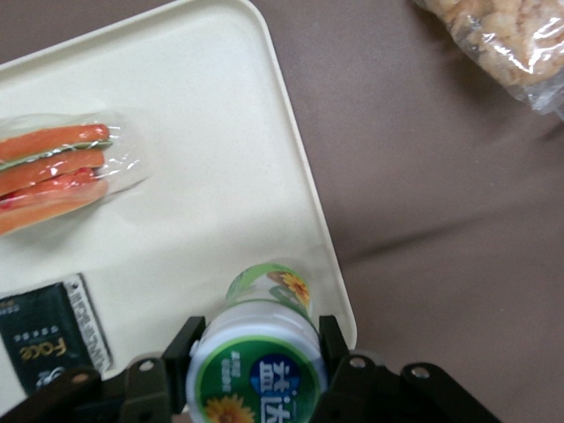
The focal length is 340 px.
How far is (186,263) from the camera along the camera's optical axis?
0.243 m

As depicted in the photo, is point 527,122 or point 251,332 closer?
point 251,332

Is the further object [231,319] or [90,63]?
[90,63]

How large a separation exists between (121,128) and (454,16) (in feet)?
0.711

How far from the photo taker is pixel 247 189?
234 millimetres

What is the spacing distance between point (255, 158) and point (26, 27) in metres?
0.179

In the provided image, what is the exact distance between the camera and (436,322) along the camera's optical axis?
0.790 feet

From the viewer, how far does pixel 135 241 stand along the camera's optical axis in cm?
24.3

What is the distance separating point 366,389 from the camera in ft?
0.296

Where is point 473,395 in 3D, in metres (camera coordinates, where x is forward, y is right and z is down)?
(0.246, 0.138, 0.134)

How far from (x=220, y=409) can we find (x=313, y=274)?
0.412 ft

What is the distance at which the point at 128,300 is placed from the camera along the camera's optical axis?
0.248 m

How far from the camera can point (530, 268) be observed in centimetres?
23.2

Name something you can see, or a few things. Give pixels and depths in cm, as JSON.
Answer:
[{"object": "bottle", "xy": [260, 353], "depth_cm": 12.2}]

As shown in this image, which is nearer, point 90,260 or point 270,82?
point 270,82

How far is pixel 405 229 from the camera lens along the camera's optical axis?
234 mm

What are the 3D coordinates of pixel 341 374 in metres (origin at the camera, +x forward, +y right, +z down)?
(0.099, 0.016, 0.048)

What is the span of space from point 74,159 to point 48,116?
49mm
